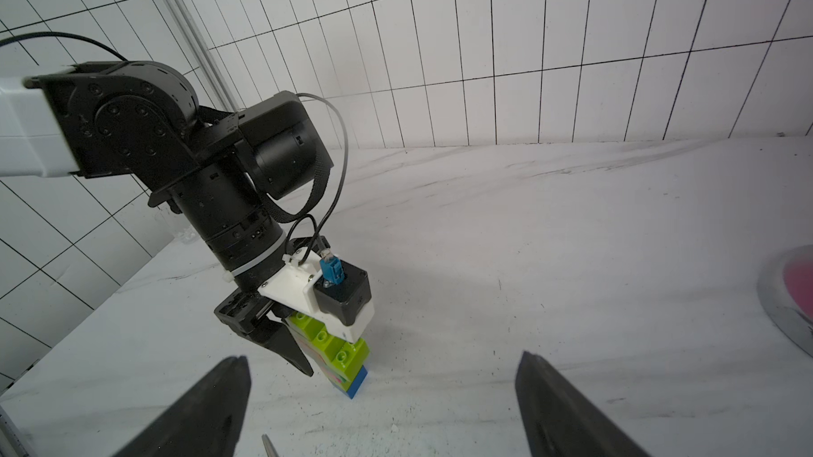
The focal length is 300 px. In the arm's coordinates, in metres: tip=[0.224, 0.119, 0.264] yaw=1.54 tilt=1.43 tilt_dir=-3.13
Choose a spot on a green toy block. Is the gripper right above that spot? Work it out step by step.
Green toy block: at (341, 358)
Spot straight below the gripper: below the picture
Offset right in the picture ≈ -0.086 m
Offset up in the picture ≈ 0.107 m
Picture right, in the arm's axes = (cos(yaw), sin(yaw)) = (cos(1.54), sin(1.54)) = (0.031, 1.000)
Picture up, in the arm's axes = (-sin(yaw), cos(yaw)) = (-1.000, 0.031)
Move = offset right · picture right + offset up · picture up = -0.086 · (0.031, 1.000) + 0.107 · (-1.000, 0.031) = (-0.110, -0.083) m
Goal = tip + move = (0.224, 0.119) + (-0.110, -0.083) = (0.114, 0.036) m
Distance to move = √((-0.110)² + (-0.083)²) = 0.138 m
Lined up (within 0.02 m)? 0.138 ≥ 0.02, so no
